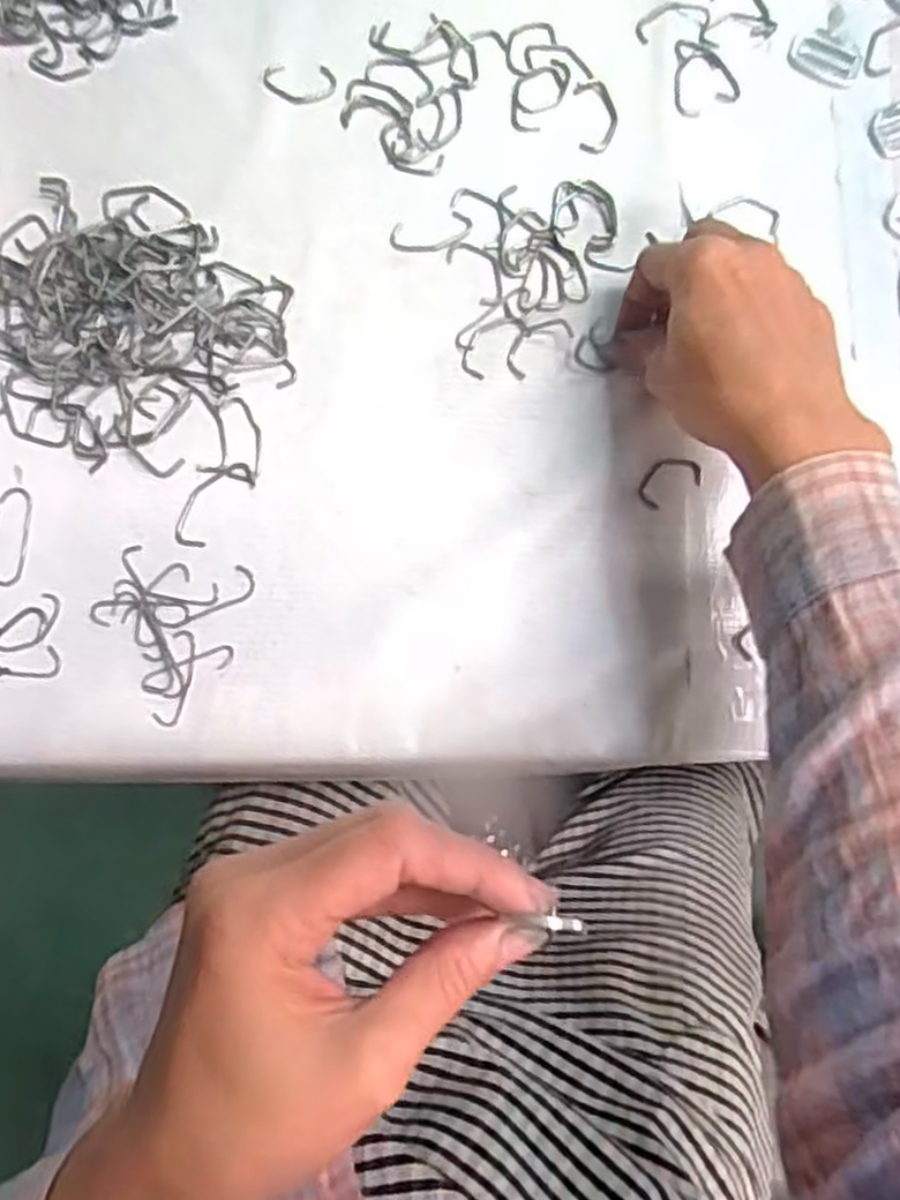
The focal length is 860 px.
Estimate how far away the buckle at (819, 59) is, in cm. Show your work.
Edges: (793, 42), (856, 78)
True size: about 3.6 cm
Apparent size = sqrt((856 - 793)^2 + (78 - 42)^2) = 73 px
Depth = focal length * true size / apparent size = 860 * 3.6 / 73 = 42.4 cm
